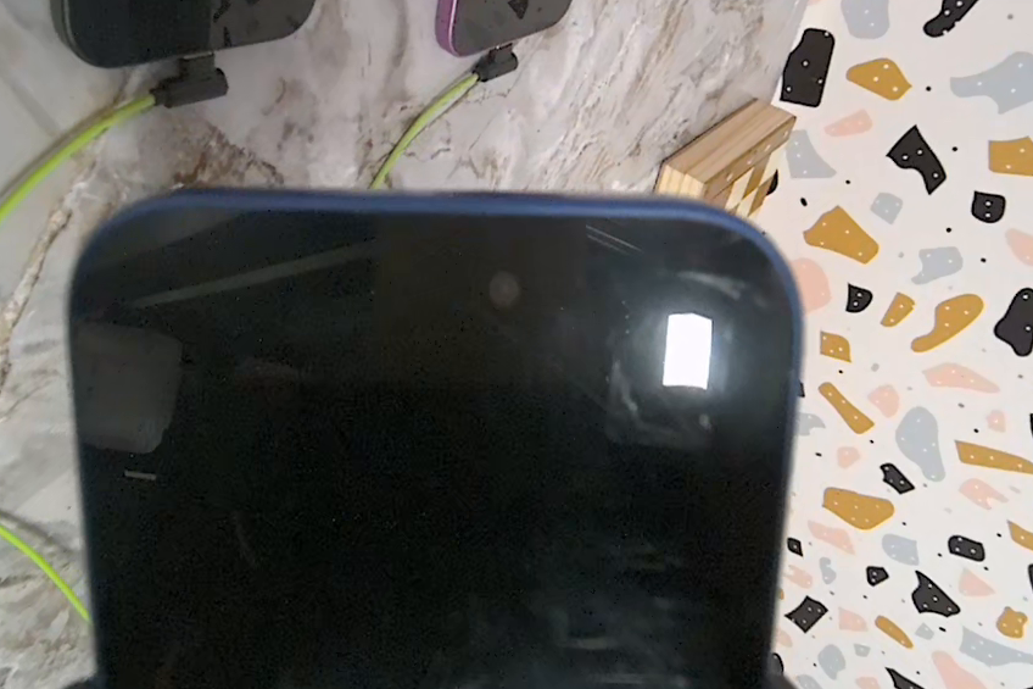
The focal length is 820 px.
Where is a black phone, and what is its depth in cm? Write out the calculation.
Position in the image: (437, 418)
Edges: (90, 575), (776, 575)
Apparent size = 776 - 90 = 686 px
Physical size ≈ 6.3 cm
Depth = focal length · physical size / apparent size = 820 · 6.3 / 686 = 7.5 cm
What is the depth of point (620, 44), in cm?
38.3
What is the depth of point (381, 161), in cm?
29.6
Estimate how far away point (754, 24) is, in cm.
49.2
